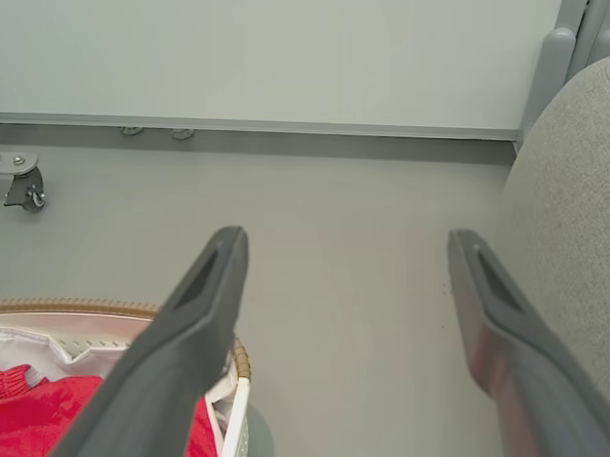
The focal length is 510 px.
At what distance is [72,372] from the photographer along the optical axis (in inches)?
18.94

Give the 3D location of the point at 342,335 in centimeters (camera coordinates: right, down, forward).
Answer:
(4.5, 12.4, 59.5)

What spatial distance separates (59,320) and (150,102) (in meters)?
0.411

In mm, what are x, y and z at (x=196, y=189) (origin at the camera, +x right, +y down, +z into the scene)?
(-168, -62, 790)

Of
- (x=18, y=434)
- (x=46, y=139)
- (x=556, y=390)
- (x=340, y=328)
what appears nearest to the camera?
(x=556, y=390)

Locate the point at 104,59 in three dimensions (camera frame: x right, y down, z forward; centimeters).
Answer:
(-29.1, -24.5, 72.9)

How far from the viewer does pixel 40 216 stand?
2.511ft

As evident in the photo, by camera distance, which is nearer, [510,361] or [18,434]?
[510,361]

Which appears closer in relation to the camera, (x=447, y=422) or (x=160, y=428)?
(x=160, y=428)

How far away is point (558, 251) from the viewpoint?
0.348 m

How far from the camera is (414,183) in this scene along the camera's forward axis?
0.774 meters

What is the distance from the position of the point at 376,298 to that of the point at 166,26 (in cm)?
46.0

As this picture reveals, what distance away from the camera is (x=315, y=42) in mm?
670

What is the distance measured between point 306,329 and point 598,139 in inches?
14.97

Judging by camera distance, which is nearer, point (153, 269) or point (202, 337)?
point (202, 337)

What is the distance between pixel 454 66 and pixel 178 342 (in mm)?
673

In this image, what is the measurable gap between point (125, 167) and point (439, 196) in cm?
50.9

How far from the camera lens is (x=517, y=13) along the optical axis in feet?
1.999

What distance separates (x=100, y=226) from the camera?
2.446ft

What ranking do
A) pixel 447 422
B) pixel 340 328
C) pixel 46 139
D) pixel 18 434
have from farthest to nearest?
pixel 46 139, pixel 340 328, pixel 447 422, pixel 18 434

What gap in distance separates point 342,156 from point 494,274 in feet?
2.462

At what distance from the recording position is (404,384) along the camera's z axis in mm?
548

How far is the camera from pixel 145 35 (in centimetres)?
69.5
